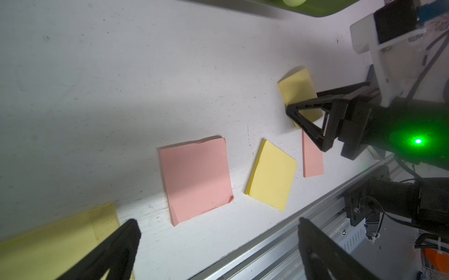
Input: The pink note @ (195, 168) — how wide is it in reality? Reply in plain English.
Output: I'd put it at 7.7 cm.
